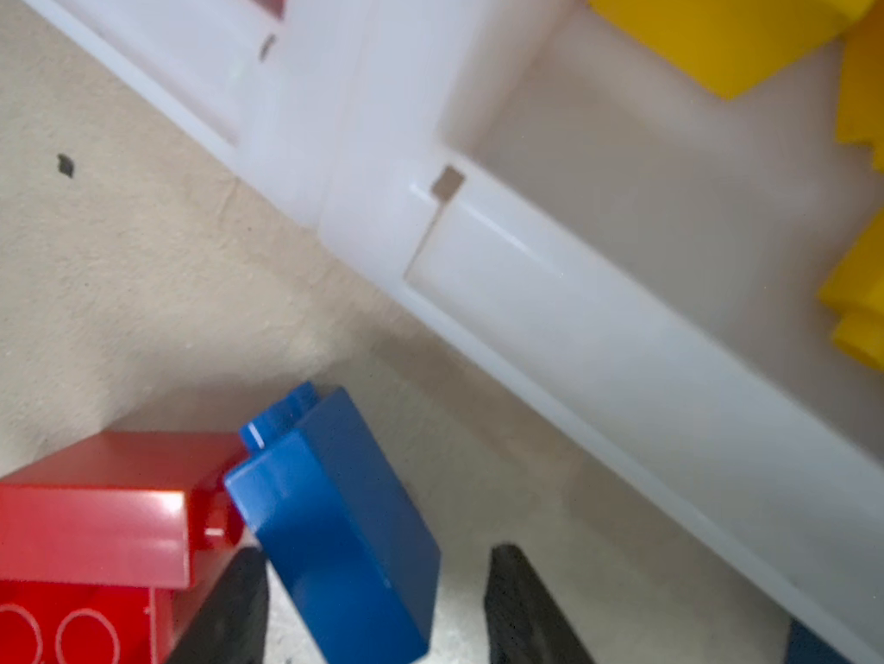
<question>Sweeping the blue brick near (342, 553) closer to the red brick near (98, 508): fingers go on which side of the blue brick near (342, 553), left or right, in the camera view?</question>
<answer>right</answer>
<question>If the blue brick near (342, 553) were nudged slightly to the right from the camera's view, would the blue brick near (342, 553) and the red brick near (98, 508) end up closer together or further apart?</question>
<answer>further apart</answer>
